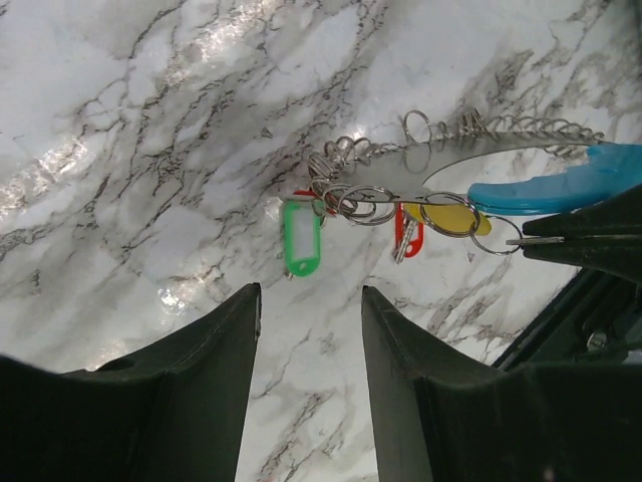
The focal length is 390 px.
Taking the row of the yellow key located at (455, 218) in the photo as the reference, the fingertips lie below it.
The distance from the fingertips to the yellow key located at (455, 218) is 2.5 in.
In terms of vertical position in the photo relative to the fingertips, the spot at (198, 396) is further down.
